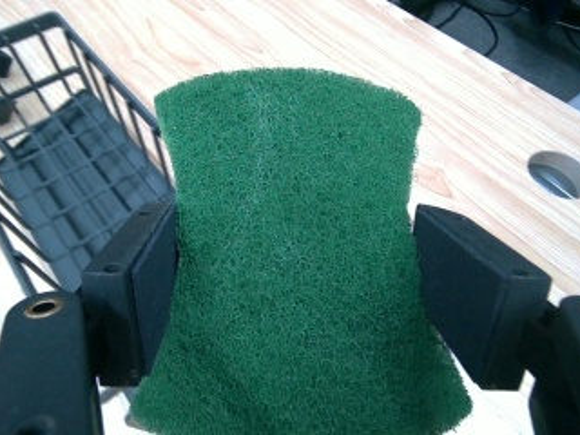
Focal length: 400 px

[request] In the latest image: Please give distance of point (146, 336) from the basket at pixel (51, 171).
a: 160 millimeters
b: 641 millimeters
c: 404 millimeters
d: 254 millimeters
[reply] d: 254 millimeters
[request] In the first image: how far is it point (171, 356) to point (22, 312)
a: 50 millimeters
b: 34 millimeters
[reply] b: 34 millimeters
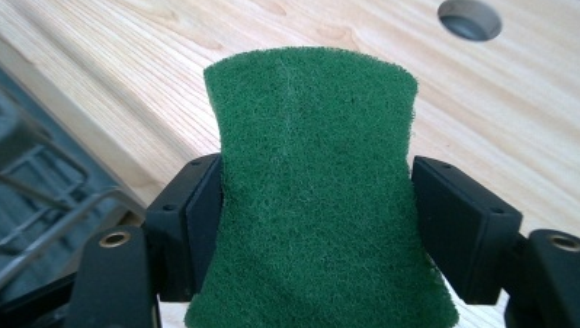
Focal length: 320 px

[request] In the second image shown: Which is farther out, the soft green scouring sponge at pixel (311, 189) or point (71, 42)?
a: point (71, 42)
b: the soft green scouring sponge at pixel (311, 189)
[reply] a: point (71, 42)
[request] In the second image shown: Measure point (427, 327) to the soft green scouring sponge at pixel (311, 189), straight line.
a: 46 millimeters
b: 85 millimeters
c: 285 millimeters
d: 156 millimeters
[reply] a: 46 millimeters
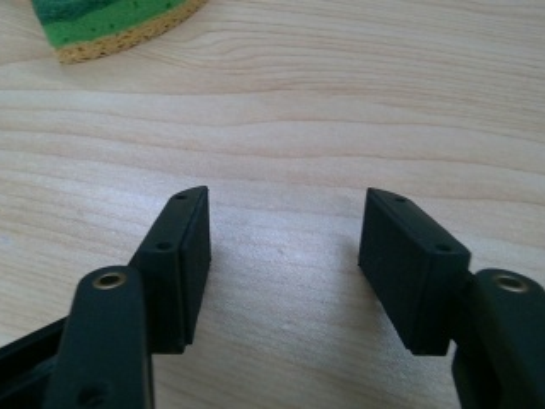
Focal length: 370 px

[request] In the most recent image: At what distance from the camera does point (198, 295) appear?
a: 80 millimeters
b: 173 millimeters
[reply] a: 80 millimeters
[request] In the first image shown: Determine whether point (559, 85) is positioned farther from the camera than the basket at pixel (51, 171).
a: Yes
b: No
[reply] a: Yes
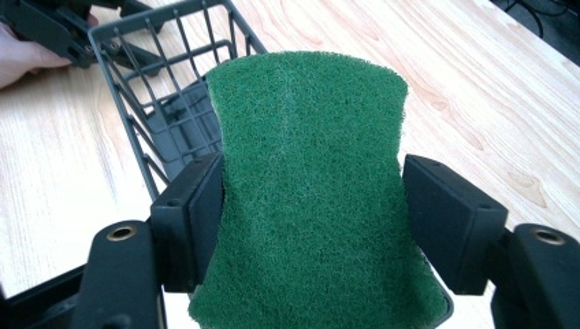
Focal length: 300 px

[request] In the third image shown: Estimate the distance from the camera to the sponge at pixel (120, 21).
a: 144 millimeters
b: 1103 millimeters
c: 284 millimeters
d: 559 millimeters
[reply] a: 144 millimeters
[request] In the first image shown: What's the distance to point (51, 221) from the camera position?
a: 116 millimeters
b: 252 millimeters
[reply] b: 252 millimeters
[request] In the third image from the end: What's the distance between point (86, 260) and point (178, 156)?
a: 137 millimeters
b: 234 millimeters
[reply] a: 137 millimeters
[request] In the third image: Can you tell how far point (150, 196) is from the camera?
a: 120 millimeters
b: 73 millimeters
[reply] a: 120 millimeters
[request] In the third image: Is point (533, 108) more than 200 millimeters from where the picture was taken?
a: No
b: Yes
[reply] a: No
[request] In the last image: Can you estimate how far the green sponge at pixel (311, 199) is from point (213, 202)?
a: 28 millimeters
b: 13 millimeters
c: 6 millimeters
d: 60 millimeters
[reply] a: 28 millimeters
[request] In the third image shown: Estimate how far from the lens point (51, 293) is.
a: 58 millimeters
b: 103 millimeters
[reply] b: 103 millimeters
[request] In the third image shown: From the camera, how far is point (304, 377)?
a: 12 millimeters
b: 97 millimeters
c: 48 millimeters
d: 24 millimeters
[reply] b: 97 millimeters
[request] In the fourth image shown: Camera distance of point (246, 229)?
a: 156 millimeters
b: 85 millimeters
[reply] b: 85 millimeters
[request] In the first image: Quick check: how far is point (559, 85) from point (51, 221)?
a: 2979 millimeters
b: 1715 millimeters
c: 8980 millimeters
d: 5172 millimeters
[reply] b: 1715 millimeters
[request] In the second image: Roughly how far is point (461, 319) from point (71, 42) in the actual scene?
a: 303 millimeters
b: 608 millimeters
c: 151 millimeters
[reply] a: 303 millimeters
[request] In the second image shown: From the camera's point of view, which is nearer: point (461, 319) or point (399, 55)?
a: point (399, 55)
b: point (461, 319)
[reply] b: point (461, 319)
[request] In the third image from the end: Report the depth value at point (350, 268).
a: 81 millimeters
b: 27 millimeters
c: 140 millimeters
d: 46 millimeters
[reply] a: 81 millimeters
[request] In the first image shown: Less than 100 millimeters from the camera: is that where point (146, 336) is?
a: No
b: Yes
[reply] b: Yes
